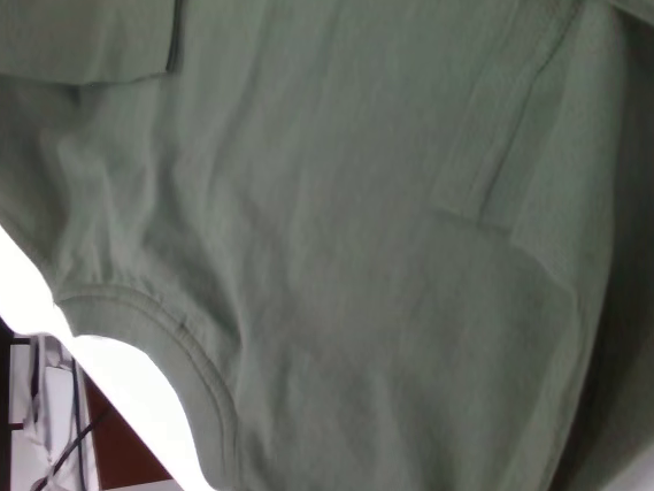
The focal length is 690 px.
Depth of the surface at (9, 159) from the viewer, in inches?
It's roughly 15.8 in from the lens.
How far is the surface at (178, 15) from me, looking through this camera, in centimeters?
I'd estimate 35.7 cm.
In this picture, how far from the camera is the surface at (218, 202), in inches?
The camera is 12.7 in from the surface at (218, 202).
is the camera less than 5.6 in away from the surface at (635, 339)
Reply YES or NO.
NO
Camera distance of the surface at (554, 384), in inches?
Estimated at 8.5 in.
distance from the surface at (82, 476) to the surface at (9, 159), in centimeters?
About 42.5 cm, straight-line.
